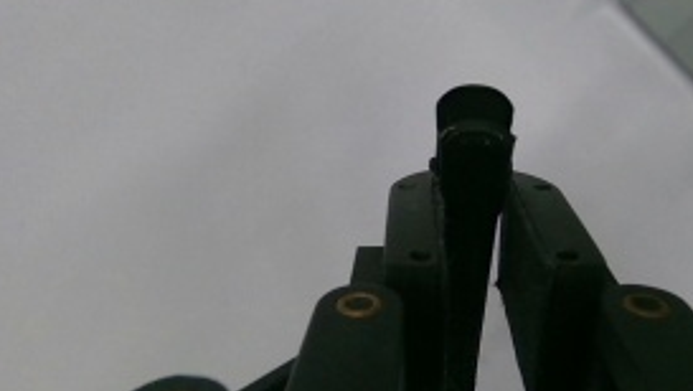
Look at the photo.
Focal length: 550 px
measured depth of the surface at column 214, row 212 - 18.8cm
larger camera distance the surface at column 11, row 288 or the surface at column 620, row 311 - the surface at column 11, row 288
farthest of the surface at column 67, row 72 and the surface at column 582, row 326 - the surface at column 67, row 72
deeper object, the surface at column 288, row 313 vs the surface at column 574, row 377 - the surface at column 288, row 313
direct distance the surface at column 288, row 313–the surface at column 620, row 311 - 13.0cm
